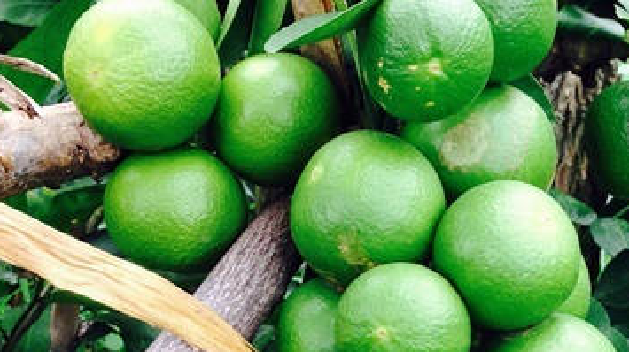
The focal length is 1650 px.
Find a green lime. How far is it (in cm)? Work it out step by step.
Location: (142, 71)
Edges: (91, 7), (192, 135)
Size in pixels = √((192 - 91)² + (135 - 7)²) = 163 px
Physical size ≈ 4.7 cm
Distance from the camera = focal length × physical size / size in pixels = 1650 × 4.7 / 163 = 47.6 cm
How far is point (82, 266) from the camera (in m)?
0.455
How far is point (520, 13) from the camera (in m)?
0.491
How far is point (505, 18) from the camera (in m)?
0.491
